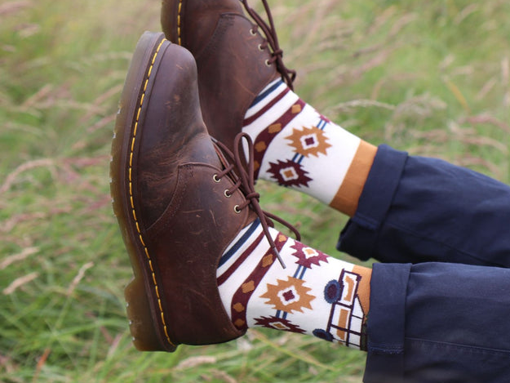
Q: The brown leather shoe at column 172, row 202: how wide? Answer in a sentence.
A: The brown leather shoe at column 172, row 202 has a width of 5.2 in.
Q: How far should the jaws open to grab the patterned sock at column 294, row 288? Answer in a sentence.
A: The span of the patterned sock at column 294, row 288 from edge to edge is 3.1 in.
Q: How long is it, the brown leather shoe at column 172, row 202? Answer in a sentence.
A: In real life, the brown leather shoe at column 172, row 202 is about 11.2 in long.
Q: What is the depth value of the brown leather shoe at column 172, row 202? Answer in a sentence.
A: In camera coordinates, the brown leather shoe at column 172, row 202 has a depth of 34.5 in.
